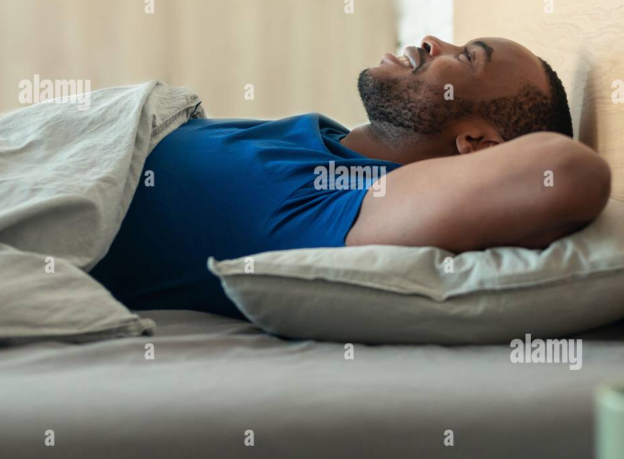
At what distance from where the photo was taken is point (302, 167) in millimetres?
1191

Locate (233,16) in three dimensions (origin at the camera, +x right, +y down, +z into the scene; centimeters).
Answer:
(-29, -78, 315)

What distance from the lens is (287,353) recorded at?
935 mm

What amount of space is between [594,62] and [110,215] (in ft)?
2.53

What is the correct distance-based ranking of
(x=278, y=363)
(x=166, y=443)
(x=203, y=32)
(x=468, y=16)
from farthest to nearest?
(x=203, y=32)
(x=468, y=16)
(x=278, y=363)
(x=166, y=443)

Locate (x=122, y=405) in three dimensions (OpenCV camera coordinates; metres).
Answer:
(-0.17, 0.16, 0.77)

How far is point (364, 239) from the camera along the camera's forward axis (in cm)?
104

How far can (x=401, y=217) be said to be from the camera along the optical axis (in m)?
1.02

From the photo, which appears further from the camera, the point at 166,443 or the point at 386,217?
the point at 386,217

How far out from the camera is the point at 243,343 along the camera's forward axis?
3.21 feet

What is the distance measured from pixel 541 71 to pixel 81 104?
2.42ft

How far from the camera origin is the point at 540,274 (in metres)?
0.92

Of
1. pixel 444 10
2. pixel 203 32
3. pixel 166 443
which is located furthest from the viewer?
pixel 203 32

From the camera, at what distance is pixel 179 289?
1.18 metres

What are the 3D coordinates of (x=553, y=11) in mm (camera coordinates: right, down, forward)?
(440, -396, 1542)

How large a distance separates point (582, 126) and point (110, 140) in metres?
0.74

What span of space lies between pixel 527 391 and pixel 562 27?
0.90 m

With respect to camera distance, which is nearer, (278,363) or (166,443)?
(166,443)

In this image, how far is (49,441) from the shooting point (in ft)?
2.47

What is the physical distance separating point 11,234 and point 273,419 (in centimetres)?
48

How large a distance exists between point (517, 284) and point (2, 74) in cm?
266

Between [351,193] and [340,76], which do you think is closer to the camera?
[351,193]

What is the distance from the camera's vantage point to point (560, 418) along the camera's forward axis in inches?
30.3
